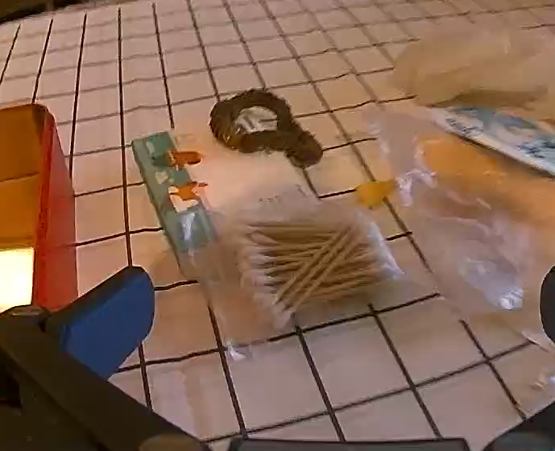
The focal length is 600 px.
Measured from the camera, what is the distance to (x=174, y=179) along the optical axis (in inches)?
13.92

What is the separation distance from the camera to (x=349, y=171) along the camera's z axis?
1.274 feet

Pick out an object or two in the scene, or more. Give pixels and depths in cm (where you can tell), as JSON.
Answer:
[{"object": "blue-printed packet", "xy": [504, 135]}, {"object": "dark hair tie", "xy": [263, 127]}, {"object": "cotton swab bag", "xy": [303, 264], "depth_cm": 30.1}]

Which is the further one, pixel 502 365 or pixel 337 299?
pixel 337 299

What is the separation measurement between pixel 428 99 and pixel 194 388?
284 mm

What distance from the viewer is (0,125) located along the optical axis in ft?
1.148

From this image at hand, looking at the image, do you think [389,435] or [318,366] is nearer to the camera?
[389,435]

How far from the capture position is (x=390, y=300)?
30.5 centimetres

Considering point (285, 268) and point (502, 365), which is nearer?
point (502, 365)

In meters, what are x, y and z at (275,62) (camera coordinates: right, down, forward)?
(-0.003, -0.140, 0.508)

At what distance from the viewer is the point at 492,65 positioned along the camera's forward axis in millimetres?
398

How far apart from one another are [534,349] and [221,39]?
1.336 feet

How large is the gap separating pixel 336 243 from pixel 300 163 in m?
0.104

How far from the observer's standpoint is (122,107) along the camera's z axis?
1.522 feet

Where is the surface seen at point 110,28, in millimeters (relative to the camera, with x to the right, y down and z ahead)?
(-176, -196, 584)

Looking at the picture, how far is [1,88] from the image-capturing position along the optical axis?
498 mm

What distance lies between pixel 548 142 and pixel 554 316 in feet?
1.010

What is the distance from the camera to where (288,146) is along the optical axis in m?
0.373
